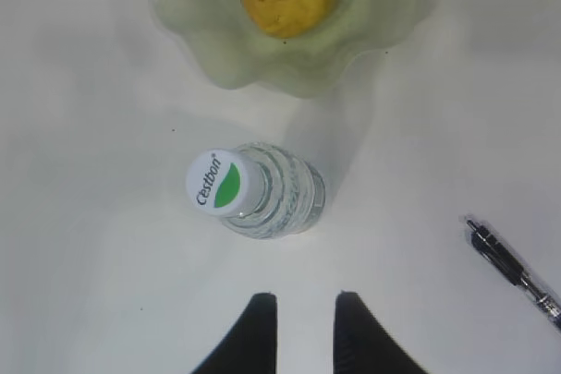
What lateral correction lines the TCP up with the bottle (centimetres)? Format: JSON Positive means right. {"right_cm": -1.9}
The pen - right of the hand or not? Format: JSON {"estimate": true}
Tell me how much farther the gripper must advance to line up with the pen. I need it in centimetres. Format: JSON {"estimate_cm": 21.1}
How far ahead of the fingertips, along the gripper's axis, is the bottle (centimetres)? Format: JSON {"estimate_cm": 10.8}
